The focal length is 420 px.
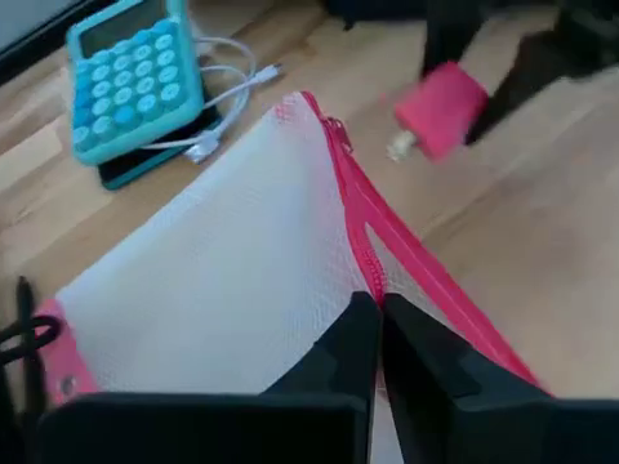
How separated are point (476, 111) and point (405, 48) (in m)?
0.142

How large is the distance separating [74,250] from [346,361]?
0.318 metres

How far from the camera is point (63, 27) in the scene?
1.453 ft

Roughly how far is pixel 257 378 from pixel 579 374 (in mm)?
172

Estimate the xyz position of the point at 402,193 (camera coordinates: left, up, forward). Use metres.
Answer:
(-0.062, 0.025, 0.273)

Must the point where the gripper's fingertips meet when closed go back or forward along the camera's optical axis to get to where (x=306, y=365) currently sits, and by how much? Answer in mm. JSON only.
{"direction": "back", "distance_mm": 44}

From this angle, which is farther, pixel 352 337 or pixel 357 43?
pixel 357 43

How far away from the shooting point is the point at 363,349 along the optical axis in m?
0.070

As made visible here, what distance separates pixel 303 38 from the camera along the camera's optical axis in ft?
1.183

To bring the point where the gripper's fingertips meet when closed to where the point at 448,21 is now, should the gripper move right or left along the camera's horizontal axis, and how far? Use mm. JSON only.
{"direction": "right", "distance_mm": 54}

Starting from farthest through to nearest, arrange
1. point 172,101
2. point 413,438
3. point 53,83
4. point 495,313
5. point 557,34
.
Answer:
point 53,83 > point 172,101 > point 495,313 > point 557,34 > point 413,438

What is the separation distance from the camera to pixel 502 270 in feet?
0.774

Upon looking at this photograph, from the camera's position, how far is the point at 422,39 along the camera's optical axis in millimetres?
326

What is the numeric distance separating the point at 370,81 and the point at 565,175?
0.154 m

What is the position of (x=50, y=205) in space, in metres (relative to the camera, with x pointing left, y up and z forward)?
(0.213, 0.022, 0.352)

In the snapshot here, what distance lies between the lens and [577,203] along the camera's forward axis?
0.241 metres

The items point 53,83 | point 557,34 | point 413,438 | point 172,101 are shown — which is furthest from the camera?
point 53,83

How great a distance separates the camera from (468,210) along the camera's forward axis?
256 mm

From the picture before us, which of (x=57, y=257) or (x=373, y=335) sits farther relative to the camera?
(x=57, y=257)

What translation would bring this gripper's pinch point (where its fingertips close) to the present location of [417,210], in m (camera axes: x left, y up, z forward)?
(-0.054, 0.034, 0.156)

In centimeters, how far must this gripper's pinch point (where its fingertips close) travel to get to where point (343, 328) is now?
3.2

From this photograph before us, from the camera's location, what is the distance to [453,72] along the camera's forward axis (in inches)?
8.48

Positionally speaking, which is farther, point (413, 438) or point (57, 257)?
point (57, 257)

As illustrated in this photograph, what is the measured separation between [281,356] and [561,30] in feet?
0.685

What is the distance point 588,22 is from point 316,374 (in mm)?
175

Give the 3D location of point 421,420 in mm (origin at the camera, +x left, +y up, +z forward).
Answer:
(-18, -30, 65)

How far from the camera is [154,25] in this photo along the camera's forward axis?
1.182 ft
